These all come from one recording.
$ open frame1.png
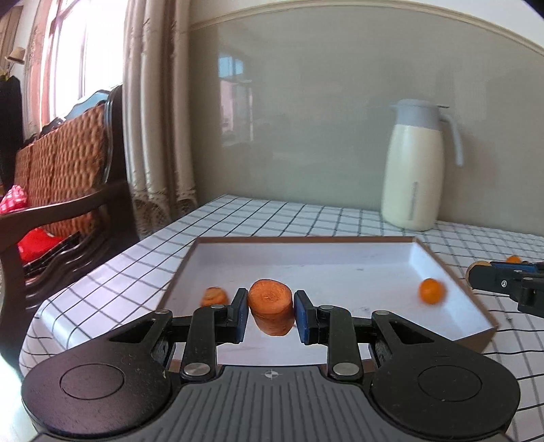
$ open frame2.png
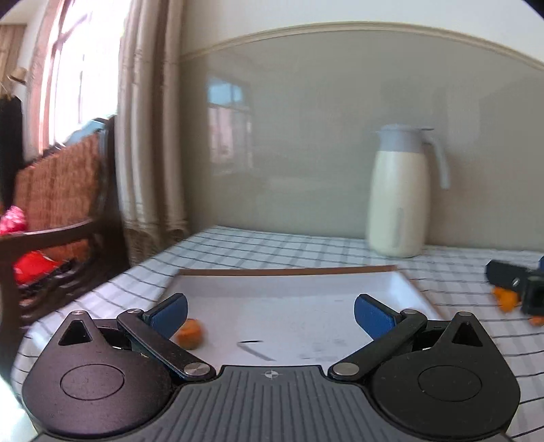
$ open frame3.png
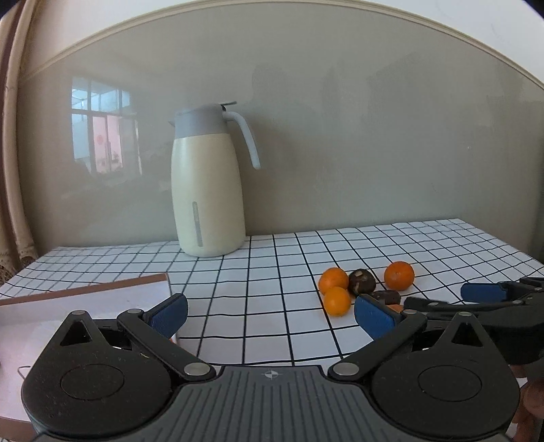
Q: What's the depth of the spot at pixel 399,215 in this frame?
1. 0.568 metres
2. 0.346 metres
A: 1
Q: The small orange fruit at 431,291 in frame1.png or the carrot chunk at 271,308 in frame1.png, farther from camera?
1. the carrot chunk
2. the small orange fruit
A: 2
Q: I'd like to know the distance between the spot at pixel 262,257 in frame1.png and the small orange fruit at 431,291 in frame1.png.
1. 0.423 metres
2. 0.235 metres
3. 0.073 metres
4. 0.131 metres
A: 2
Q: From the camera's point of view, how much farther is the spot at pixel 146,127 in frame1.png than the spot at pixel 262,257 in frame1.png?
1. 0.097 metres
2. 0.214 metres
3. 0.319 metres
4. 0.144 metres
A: 2
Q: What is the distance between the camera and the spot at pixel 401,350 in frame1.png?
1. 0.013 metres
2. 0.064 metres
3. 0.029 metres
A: 2
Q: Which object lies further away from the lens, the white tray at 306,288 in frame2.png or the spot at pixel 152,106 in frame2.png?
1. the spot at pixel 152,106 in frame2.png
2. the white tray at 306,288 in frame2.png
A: 1
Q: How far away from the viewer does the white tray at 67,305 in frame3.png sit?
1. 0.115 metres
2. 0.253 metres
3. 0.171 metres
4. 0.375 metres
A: 2
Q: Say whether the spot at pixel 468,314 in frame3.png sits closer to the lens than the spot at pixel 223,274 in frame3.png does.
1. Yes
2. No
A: 1
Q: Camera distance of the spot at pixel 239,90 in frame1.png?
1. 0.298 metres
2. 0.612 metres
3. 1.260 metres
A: 2
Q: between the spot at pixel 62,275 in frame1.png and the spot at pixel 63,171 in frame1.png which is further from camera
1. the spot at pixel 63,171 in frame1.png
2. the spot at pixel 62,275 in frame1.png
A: 1
